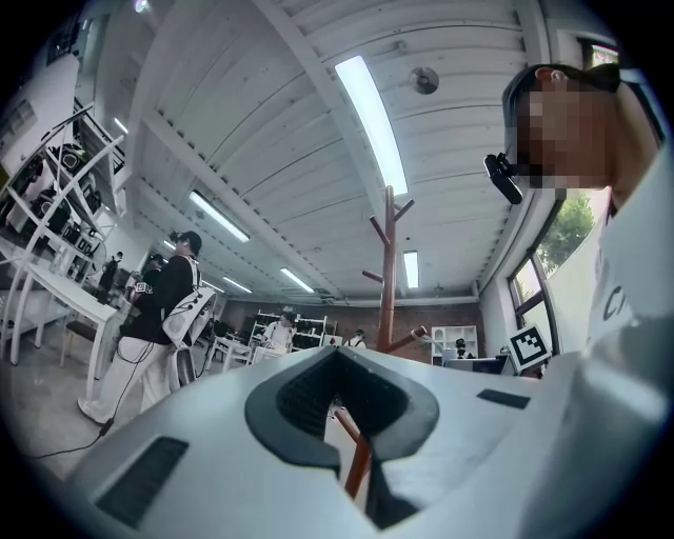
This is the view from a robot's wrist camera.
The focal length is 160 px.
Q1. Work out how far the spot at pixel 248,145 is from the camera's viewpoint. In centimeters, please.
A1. Looks like 150.1 cm.

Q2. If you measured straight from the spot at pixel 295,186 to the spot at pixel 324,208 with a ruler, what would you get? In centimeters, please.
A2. It's about 53.0 cm.

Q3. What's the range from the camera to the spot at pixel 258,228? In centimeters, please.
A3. That's 266.5 cm.

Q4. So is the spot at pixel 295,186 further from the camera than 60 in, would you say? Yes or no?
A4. Yes.

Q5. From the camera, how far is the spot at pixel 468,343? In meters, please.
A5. I'd say 2.796 m.

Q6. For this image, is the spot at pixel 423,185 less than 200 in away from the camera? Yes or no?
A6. Yes.

